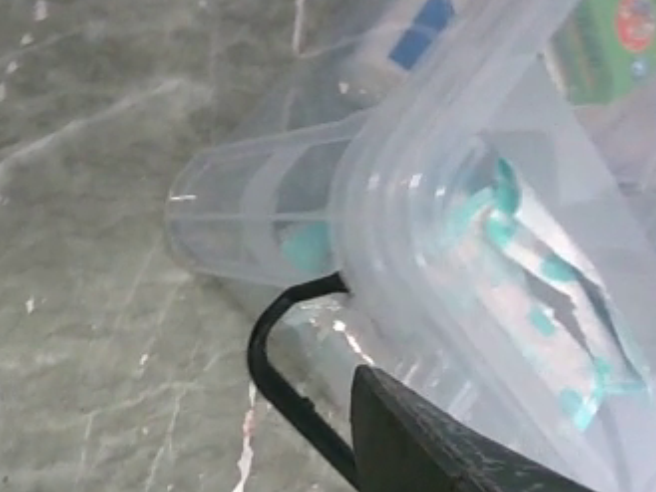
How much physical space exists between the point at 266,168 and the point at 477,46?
0.11m

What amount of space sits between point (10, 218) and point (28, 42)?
0.190 feet

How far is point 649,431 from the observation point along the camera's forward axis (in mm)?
239

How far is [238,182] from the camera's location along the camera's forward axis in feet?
0.96

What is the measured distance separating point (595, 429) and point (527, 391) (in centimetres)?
5.0

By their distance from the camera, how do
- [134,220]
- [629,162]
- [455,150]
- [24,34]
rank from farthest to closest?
[134,220] → [24,34] → [629,162] → [455,150]

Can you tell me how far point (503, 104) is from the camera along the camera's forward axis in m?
0.19

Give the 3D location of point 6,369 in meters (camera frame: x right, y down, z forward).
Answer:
(-0.107, 0.041, 0.246)

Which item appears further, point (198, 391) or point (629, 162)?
point (198, 391)

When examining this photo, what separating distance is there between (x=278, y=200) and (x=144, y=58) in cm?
6.9

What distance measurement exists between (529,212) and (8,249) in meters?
0.16

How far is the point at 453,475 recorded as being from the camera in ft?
0.31

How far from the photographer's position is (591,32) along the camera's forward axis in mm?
215

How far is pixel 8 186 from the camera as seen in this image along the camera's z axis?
0.24 metres

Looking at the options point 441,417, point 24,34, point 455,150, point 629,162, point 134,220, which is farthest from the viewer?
point 134,220

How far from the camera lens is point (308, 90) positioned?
12.37 inches

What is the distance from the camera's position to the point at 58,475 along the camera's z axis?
0.26 metres

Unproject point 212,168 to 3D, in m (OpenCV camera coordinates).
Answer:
(-0.043, -0.029, 0.290)

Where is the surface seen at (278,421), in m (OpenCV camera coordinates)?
(-0.020, 0.071, 0.312)

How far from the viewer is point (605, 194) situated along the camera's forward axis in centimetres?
21.4

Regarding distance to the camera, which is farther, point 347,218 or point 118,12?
point 118,12

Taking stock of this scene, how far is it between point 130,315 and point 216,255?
0.04 m

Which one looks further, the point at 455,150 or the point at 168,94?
the point at 168,94
